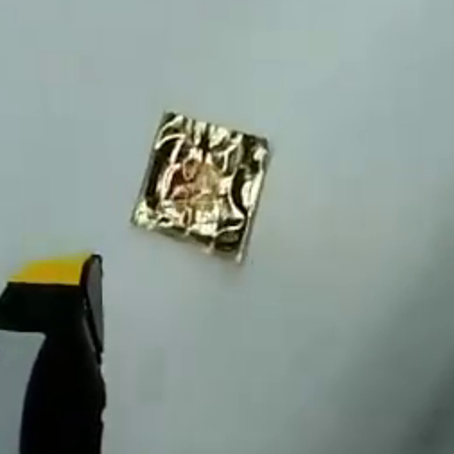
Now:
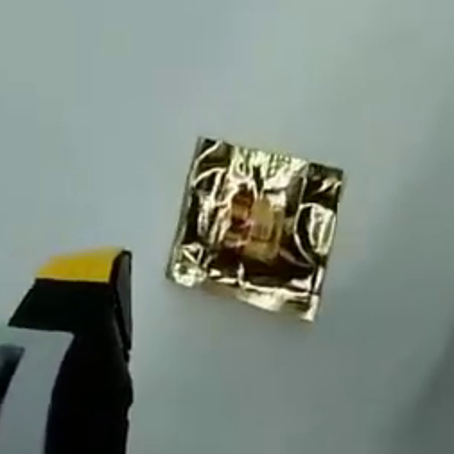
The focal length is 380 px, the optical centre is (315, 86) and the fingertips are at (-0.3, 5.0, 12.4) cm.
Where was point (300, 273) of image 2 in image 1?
[233, 222]
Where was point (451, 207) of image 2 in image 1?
[365, 181]
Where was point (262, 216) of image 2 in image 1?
[206, 175]
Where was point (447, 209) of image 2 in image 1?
[361, 182]
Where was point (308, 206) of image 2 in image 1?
[242, 169]
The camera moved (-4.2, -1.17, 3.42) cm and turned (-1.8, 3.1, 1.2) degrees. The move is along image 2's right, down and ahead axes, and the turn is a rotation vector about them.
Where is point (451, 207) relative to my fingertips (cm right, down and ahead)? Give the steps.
Match in image 1: (365, 181)
Lens distortion: too large to triangulate
Depth ≈ 14.4 cm
Right of the camera ≈ 5.6 cm
Down from the camera ≈ 5.0 cm
From the fingertips = (right, down, depth) - fingertips = (5.6, 5.0, 14.4) - (-0.3, 5.0, 12.4) = (5.9, 0.0, 2.0) cm
If I closed now, would that point be between the fingertips? no
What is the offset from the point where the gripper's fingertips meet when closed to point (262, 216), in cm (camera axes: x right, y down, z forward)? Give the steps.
Match in image 1: (206, 175)
Lens distortion: small
Corrected for the turn = (206, 175) rotated by (1.8, -3.1, -1.2) degrees = (186, 166)
Shift in x = 186 - 262 = -76 px
Pixels from centre = 186 - 315 = -129 px
Depth = (focal length * move right - pixels from centre * move ahead) / shift = (380 * (-4.2) - (-129) * 3.42) / (-76) = (-1596 - (-441.18)) / (-76) = -1154.82 / (-76) = 15.2 cm
Right of the camera ≈ -2.2 cm
Down from the camera ≈ 5.5 cm
From the fingertips = (right, down, depth) - fingertips = (-2.2, 5.5, 15.2) - (-0.3, 5.0, 12.4) = (-1.9, 0.5, 2.8) cm
If I closed now, would that point be between the fingertips? no
